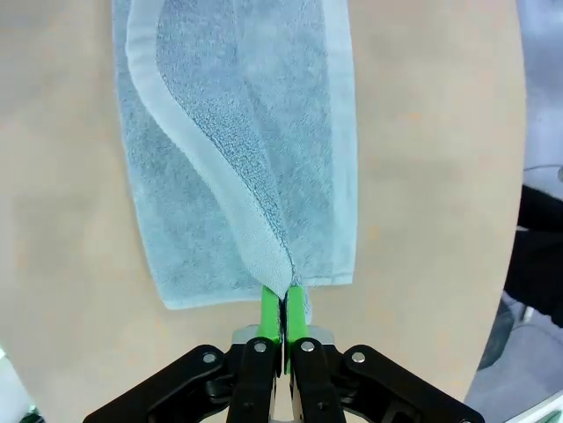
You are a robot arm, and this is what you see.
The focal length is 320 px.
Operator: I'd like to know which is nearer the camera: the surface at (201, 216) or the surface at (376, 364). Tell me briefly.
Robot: Going with the surface at (376, 364).
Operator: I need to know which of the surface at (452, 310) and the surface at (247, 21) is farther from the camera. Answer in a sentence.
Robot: The surface at (452, 310) is farther.
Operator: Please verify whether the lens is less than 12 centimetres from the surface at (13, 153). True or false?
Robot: false
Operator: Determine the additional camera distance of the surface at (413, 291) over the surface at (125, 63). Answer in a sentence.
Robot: I'd say 7.0 centimetres.
